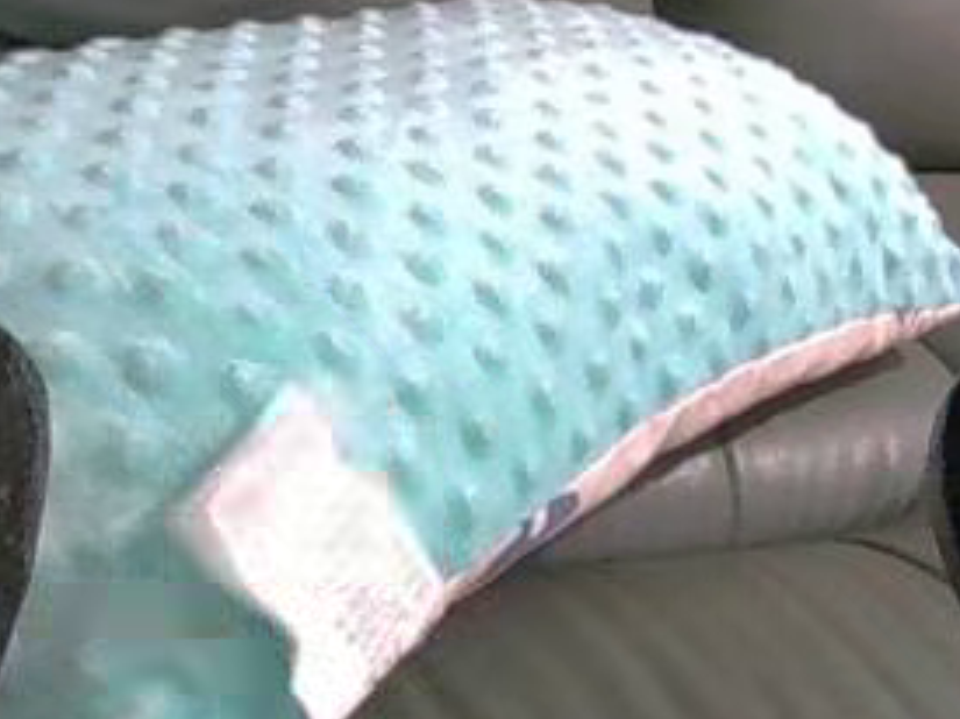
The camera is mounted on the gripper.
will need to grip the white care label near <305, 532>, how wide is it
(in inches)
About 2 in, judging by the image.
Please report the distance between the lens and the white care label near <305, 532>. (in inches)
11 in.
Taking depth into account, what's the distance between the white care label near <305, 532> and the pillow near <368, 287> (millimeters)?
Straight line: 75 mm.
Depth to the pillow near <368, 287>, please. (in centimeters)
The pillow near <368, 287> sits about 33 cm away.
